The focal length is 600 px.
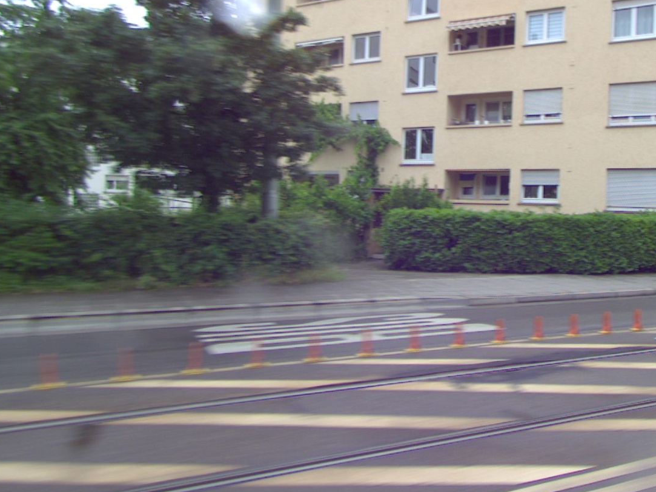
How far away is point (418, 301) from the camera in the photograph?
10678 mm

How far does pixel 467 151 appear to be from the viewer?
2180 cm

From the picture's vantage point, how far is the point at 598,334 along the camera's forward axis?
7.44 m

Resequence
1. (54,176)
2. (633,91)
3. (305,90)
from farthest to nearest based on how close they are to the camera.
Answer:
(54,176), (633,91), (305,90)

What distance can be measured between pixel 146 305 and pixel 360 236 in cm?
1451

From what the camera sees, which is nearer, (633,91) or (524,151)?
(633,91)

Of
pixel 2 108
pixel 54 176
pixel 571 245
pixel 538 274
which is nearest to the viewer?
pixel 538 274

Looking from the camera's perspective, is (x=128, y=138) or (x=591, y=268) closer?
(x=128, y=138)

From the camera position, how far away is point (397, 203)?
19.3 metres

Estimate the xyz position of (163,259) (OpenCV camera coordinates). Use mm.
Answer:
(-3026, 236, 11913)

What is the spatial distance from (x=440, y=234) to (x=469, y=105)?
9.57 m

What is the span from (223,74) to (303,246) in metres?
3.81

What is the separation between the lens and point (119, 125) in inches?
441

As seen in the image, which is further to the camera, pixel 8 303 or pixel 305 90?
pixel 305 90

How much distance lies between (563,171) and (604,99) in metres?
2.70

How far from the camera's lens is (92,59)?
11.1 meters

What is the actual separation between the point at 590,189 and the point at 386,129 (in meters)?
8.51

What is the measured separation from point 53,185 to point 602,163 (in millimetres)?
17434

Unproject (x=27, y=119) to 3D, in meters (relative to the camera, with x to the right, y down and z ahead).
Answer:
(-8.41, -3.50, 18.43)

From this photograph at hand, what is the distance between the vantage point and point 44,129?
63.8ft

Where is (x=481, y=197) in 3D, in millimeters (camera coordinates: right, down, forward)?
(5687, -1720, 21533)

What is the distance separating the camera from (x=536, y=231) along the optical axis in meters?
15.1

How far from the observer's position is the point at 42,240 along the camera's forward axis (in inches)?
456
